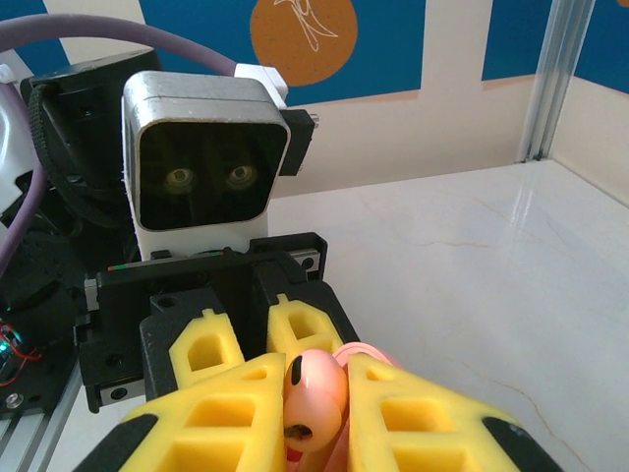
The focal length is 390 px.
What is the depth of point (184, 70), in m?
0.579
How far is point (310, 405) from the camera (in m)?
0.079
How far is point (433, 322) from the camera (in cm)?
40.5
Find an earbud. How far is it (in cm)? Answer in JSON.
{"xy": [315, 383], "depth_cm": 8.0}
